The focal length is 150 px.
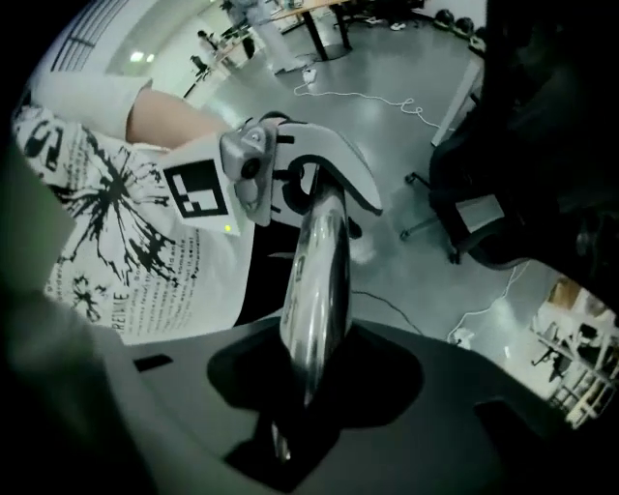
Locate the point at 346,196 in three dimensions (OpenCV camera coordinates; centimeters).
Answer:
(22.2, -34.1, 99.5)

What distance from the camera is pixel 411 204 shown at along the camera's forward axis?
2.805 feet

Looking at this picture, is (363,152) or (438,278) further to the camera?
(363,152)

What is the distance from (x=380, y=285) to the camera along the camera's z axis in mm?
915

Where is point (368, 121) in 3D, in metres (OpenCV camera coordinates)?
(0.434, -1.002, 0.935)

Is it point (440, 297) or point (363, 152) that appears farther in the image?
point (363, 152)

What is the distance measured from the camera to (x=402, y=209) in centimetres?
87.5

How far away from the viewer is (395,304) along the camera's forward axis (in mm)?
878

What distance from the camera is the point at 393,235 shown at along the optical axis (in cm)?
89.6

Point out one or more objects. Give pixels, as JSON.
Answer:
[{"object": "white printed T-shirt", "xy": [107, 221]}]

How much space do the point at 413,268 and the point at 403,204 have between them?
428 millimetres

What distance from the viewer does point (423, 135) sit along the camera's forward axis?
80.3 cm

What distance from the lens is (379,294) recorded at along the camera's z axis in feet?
3.00

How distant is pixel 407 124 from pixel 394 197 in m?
0.66

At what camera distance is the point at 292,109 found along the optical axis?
45.95 inches

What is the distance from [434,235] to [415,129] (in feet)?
2.75

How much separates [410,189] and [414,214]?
17.0 cm
